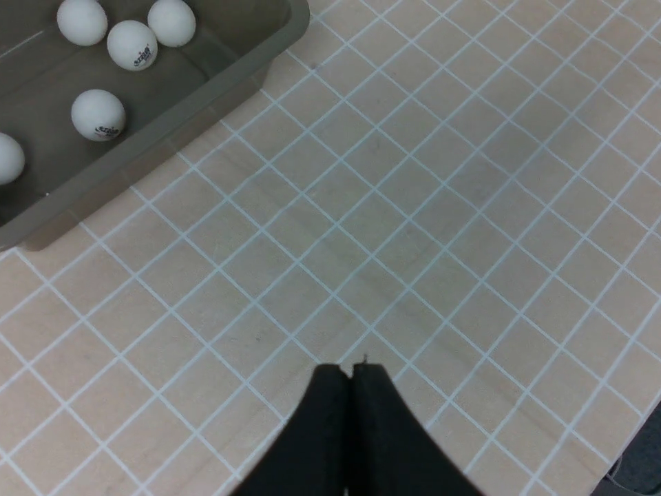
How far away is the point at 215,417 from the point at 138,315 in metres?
0.096

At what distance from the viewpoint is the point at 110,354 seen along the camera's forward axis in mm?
450

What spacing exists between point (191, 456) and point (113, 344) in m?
0.099

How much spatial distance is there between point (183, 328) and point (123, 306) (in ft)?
0.157

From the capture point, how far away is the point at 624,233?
1.772 ft

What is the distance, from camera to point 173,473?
0.423 m

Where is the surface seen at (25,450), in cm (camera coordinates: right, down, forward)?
(-20.5, 13.6, 41.9)

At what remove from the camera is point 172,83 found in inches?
21.40

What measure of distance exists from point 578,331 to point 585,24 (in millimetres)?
324

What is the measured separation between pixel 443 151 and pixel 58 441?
0.379m

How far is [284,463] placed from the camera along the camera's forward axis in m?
0.080

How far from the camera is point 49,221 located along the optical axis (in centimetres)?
38.9

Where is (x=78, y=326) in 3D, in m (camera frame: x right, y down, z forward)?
(-0.183, 0.058, 0.455)

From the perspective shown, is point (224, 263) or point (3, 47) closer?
point (224, 263)

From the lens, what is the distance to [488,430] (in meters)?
0.459

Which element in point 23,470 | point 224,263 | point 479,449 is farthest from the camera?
point 224,263

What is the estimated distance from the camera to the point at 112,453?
16.69 inches

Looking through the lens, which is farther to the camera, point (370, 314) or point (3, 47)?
point (3, 47)

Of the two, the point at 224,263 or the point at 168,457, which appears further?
the point at 224,263

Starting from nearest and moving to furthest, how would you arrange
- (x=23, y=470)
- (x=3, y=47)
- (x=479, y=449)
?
(x=23, y=470) → (x=479, y=449) → (x=3, y=47)

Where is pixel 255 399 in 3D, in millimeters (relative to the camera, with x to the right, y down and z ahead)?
(-54, 109, 449)

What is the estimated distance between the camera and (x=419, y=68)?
1.914ft

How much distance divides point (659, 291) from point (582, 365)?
10.2 centimetres
